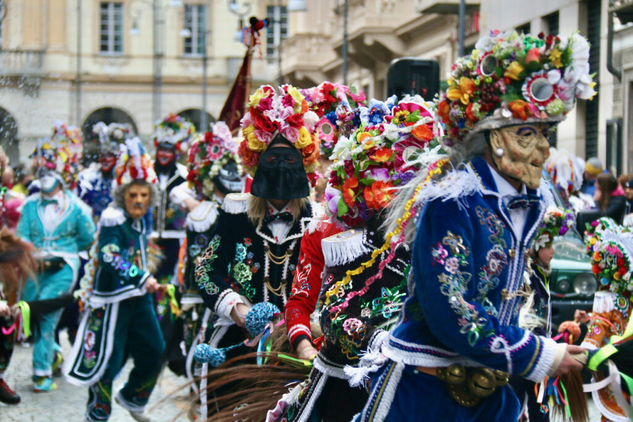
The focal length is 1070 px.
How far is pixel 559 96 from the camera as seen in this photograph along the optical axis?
3.23 meters

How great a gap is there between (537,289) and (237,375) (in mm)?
1458

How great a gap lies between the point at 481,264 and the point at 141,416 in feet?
17.3

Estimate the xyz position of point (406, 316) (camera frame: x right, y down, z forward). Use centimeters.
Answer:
(29, 34, 338)

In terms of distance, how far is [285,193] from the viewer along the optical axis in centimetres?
552

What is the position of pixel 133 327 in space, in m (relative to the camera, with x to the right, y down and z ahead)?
(-1.41, 0.89, 8.20)

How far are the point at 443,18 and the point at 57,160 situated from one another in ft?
49.0

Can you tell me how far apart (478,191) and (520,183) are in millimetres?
171

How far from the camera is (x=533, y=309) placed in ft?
13.6

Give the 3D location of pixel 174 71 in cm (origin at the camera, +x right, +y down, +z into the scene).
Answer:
(-709, -692, 5297)

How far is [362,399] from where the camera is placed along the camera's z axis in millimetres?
4012

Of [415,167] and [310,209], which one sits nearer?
[415,167]

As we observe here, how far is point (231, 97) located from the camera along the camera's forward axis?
33.4 ft

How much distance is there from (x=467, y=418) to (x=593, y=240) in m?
3.53

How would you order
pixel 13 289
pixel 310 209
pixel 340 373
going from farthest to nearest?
pixel 13 289 > pixel 310 209 > pixel 340 373

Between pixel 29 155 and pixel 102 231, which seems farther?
pixel 29 155

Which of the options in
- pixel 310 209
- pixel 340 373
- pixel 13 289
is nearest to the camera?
pixel 340 373

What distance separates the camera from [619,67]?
16.7 meters

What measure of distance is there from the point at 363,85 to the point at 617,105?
633 inches

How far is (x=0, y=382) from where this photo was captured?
7.61 m

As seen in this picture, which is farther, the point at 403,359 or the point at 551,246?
the point at 551,246

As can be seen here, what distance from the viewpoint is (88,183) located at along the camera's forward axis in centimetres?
1360

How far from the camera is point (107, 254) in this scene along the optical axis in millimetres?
8062
